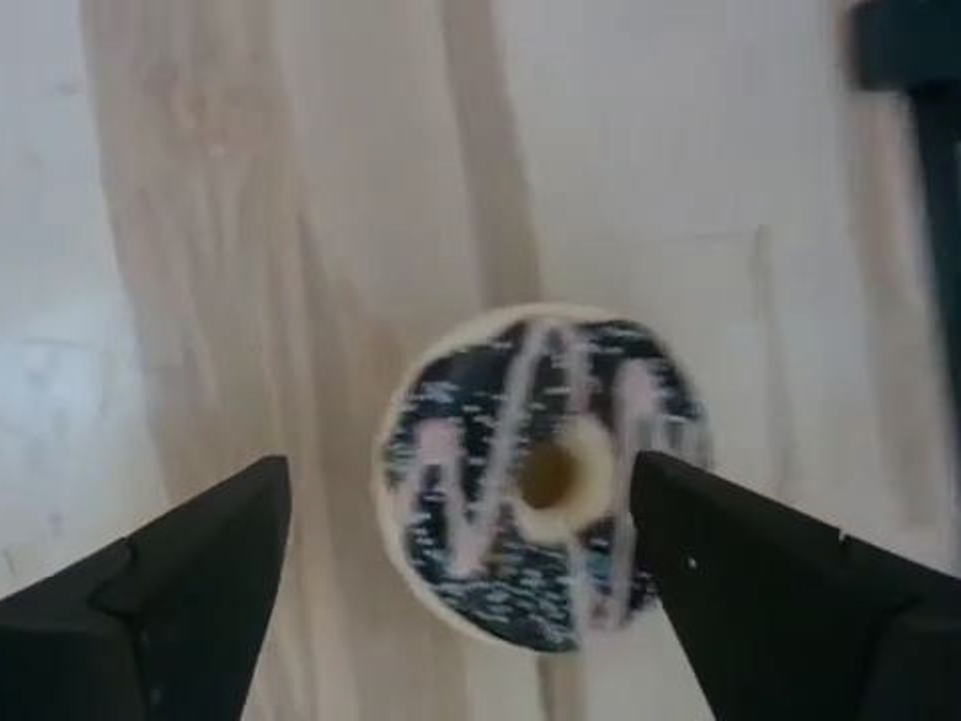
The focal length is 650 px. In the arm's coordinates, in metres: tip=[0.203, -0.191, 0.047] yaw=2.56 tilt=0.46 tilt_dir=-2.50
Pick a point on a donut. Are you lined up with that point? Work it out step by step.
Donut: pixel (547, 551)
Where the gripper would land: (409, 457)
Error right in the image ≈ 0.026 m
Error up in the image ≈ -0.020 m
Image right, in the arm's axes = (cos(yaw), sin(yaw)) = (cos(2.56), sin(2.56)) = (-0.836, 0.549)
Image up, in the arm's axes = (-sin(yaw), cos(yaw)) = (-0.549, -0.836)
Move = error right × image right + error up × image up = 0.026 × (-0.836, 0.549) + (-0.020) × (-0.549, -0.836) = (-0.011, 0.031) m
New position = tip + move = (0.203, -0.191) + (-0.011, 0.031) = (0.192, -0.160) m
Length of the move = √((-0.011)² + 0.031²) = 0.033 m
Lined up (within 0.02 m)? 0.033 ≥ 0.02, so no
